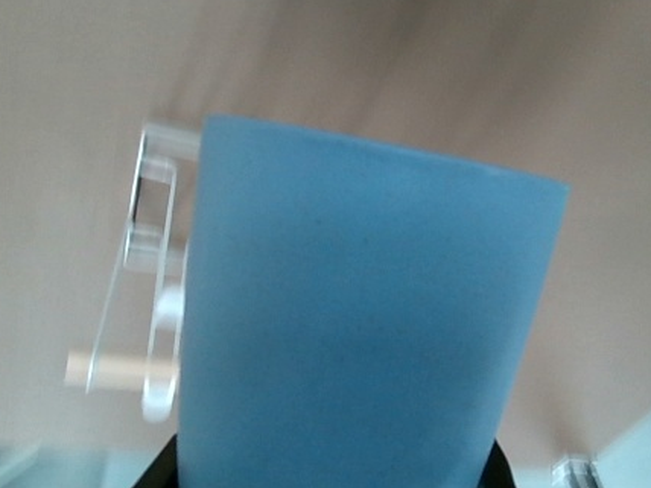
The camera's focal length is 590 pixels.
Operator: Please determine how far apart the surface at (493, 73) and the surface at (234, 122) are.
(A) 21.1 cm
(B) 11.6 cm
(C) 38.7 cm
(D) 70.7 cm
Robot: (C)
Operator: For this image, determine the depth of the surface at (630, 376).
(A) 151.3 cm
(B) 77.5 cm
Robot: (B)
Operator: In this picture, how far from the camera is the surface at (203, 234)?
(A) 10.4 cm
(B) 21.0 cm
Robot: (A)
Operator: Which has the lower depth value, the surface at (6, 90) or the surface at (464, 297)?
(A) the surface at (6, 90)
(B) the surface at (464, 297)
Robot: (B)
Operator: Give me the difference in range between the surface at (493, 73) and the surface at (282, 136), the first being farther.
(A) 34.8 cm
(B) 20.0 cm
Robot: (A)
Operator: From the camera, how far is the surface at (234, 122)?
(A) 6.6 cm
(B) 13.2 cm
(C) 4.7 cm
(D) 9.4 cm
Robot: (D)
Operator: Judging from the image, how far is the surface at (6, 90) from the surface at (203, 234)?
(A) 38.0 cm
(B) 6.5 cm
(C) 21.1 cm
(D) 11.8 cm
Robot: (A)
